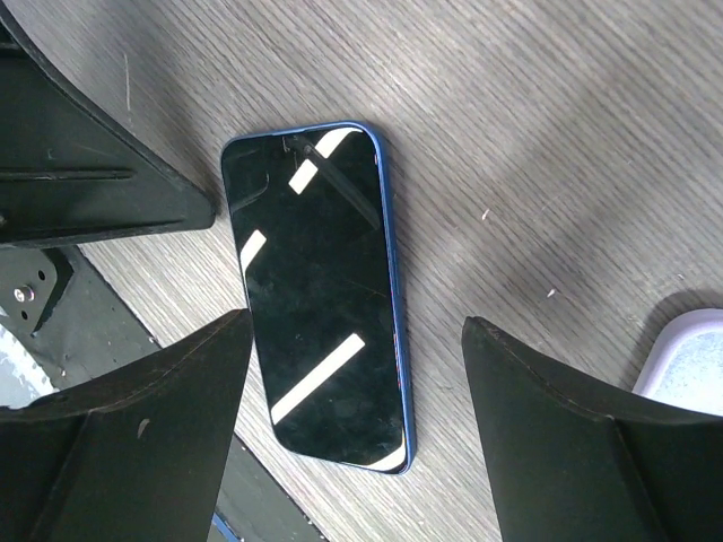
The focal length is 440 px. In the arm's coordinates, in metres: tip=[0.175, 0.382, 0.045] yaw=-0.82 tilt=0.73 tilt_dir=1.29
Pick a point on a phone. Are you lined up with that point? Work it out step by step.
Phone: at (307, 189)
Spot straight below the gripper: (378, 305)
Gap right in the picture: about -0.028 m
Gap up in the picture: about 0.042 m
Picture right, in the arm's axes = (cos(yaw), sin(yaw)) = (cos(-0.82), sin(-0.82)) = (0.682, -0.731)
Picture up, in the arm's axes = (-sin(yaw), cos(yaw)) = (0.731, 0.682)
Move = gap right * picture right + gap up * picture up = -0.028 * (0.682, -0.731) + 0.042 * (0.731, 0.682) = (0.012, 0.049) m
Goal = tip + move = (0.175, 0.382) + (0.012, 0.049) = (0.187, 0.431) m
Length of the move = sqrt(0.012^2 + 0.049^2) = 0.050 m
Lined up (within 0.02 m)? 0.050 >= 0.02, so no
